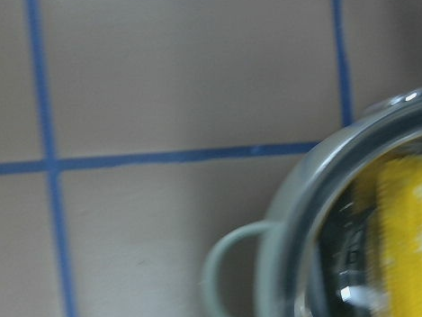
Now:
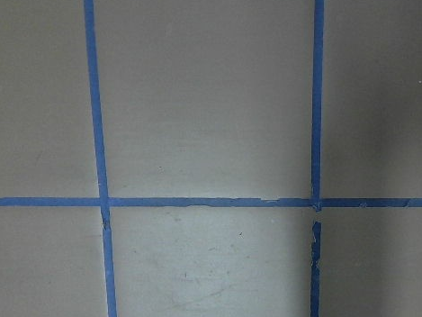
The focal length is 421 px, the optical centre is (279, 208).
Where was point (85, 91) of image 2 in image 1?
out of view
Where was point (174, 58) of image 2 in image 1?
out of view
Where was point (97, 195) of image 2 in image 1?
out of view
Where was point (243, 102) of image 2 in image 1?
out of view
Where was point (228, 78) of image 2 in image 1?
out of view
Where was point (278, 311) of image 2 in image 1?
out of view
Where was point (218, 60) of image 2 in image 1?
out of view
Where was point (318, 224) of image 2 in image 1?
out of view
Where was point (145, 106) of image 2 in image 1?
out of view
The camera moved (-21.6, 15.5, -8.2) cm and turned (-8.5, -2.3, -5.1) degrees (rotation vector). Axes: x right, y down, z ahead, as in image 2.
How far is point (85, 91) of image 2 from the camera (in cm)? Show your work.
Match in image 1: out of view, so can't triangulate
Depth by eye ≈ 43.6 cm
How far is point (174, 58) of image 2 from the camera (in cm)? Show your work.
Match in image 1: out of view, so can't triangulate
Depth by eye ≈ 43.0 cm
